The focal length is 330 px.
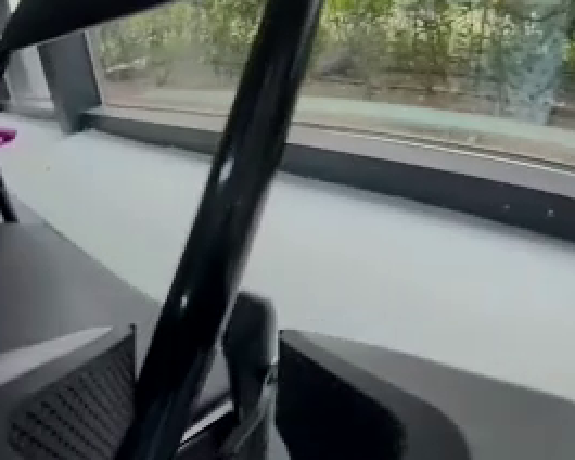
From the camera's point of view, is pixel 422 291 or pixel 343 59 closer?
pixel 422 291

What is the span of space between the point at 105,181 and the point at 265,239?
1.058 feet

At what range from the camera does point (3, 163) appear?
1.905 ft

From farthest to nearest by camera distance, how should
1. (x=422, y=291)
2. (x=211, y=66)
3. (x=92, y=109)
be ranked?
1. (x=92, y=109)
2. (x=211, y=66)
3. (x=422, y=291)

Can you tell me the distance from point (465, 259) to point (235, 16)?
0.508 m

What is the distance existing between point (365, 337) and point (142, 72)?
2.386 ft

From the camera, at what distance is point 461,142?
424 mm

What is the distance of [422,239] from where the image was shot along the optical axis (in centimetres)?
35.7

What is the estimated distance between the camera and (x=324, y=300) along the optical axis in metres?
0.299

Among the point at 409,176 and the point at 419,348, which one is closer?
the point at 419,348

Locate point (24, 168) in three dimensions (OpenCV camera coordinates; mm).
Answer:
(-563, -118, 557)

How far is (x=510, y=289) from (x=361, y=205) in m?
0.190

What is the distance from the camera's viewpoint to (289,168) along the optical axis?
481 mm

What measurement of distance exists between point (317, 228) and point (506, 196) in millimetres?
217

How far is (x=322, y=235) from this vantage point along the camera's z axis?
14.60 inches

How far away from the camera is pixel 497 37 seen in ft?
1.144

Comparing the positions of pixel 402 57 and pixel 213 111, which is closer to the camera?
pixel 402 57

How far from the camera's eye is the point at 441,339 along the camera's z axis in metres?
0.261

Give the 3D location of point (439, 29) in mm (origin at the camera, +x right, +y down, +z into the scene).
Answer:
(211, -250, 376)

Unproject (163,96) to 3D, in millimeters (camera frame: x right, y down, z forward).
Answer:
(-277, -303, 667)

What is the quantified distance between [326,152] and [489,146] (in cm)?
21.9

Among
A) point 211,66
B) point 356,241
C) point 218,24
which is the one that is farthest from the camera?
point 211,66

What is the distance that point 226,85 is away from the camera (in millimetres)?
586
